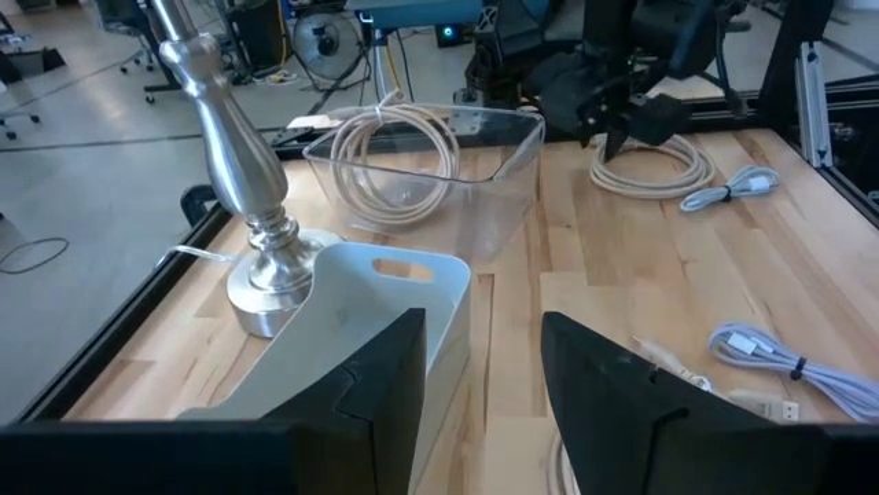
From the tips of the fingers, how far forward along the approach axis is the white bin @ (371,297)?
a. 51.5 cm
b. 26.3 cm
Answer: b.
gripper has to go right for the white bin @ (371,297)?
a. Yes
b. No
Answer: b.
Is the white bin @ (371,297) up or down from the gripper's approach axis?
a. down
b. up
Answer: a.
